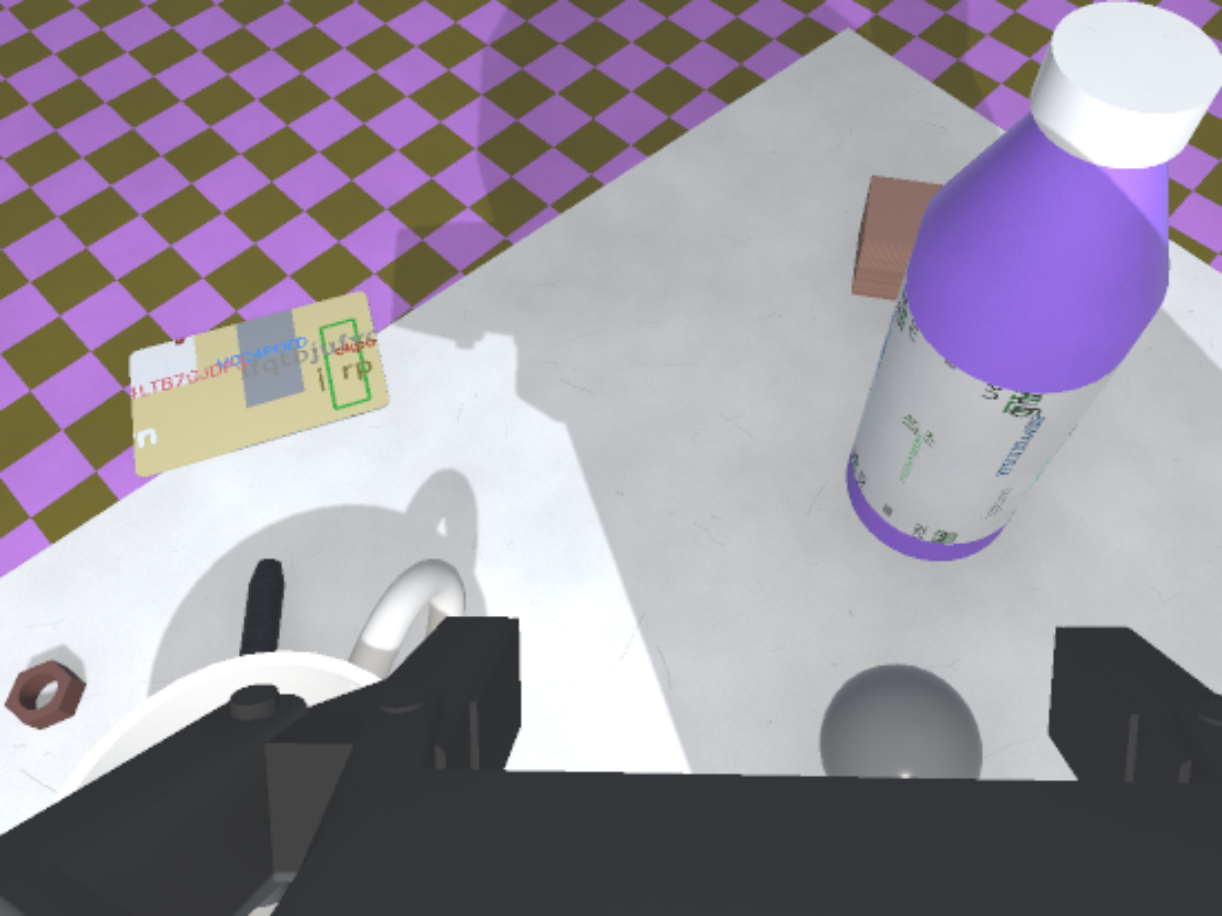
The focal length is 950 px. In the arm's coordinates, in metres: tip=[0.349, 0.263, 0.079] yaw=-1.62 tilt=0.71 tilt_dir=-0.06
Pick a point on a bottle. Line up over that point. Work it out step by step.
Bottle: pixel (1030, 282)
Spot straight below the gripper: (736, 828)
Gap right in the image ≈ 0.055 m
Gap up in the image ≈ 0.088 m
Image right, in the arm's axes = (cos(yaw), sin(yaw)) = (cos(-1.62), sin(-1.62)) = (-0.049, -0.999)
Image up, in the arm's axes = (-sin(yaw), cos(yaw)) = (0.999, -0.049)
Move = gap right · image right + gap up · image up = 0.055 · (-0.049, -0.999) + 0.088 · (0.999, -0.049) = (0.085, -0.059) m
Goal = tip + move = (0.349, 0.263) + (0.085, -0.059) = (0.434, 0.204) m
Length of the move = √(0.085² + (-0.059)²) = 0.103 m
Already lined up (within 0.02 m)? 0.103 ≥ 0.02, so no
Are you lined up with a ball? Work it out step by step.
Ball: pixel (899, 728)
Spot straight below the gripper: (736, 828)
Gap right in the image ≈ 0.039 m
Gap up in the image ≈ 0.019 m
Image right, in the arm's axes = (cos(yaw), sin(yaw)) = (cos(-1.62), sin(-1.62)) = (-0.049, -0.999)
Image up, in the arm's axes = (-sin(yaw), cos(yaw)) = (0.999, -0.049)
Move = gap right · image right + gap up · image up = 0.039 · (-0.049, -0.999) + 0.019 · (0.999, -0.049) = (0.017, -0.040) m
Goal = tip + move = (0.349, 0.263) + (0.017, -0.040) = (0.366, 0.223) m
Length of the move = √(0.017² + (-0.040)²) = 0.043 m
Lined up (within 0.02 m)? 0.043 ≥ 0.02, so no
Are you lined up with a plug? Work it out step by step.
Plug: pixel (262, 608)
Spot straight below the gripper: (736, 828)
Gap right in the image ≈ -0.143 m
Gap up in the image ≈ 0.057 m
Image right, in the arm's axes = (cos(yaw), sin(yaw)) = (cos(-1.62), sin(-1.62)) = (-0.049, -0.999)
Image up, in the arm's axes = (-sin(yaw), cos(yaw)) = (0.999, -0.049)
Move = gap right · image right + gap up · image up = -0.143 · (-0.049, -0.999) + 0.057 · (0.999, -0.049) = (0.064, 0.140) m
Goal = tip + move = (0.349, 0.263) + (0.064, 0.140) = (0.413, 0.403) m
Length of the move = √(0.064² + 0.140²) = 0.154 m
Lined up (within 0.02 m)? 0.154 ≥ 0.02, so no
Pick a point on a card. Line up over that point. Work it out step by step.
Card: pixel (253, 382)
Spot straight below the gripper: (736, 828)
Gap right in the image ≈ -0.172 m
Gap up in the image ≈ 0.143 m
Image right, in the arm's axes = (cos(yaw), sin(yaw)) = (cos(-1.62), sin(-1.62)) = (-0.049, -0.999)
Image up, in the arm's axes = (-sin(yaw), cos(yaw)) = (0.999, -0.049)
Move = gap right · image right + gap up · image up = -0.172 · (-0.049, -0.999) + 0.143 · (0.999, -0.049) = (0.151, 0.165) m
Goal = tip + move = (0.349, 0.263) + (0.151, 0.165) = (0.500, 0.428) m
Length of the move = √(0.151² + 0.165²) = 0.224 m
Already lined up (within 0.02 m)? 0.224 ≥ 0.02, so no
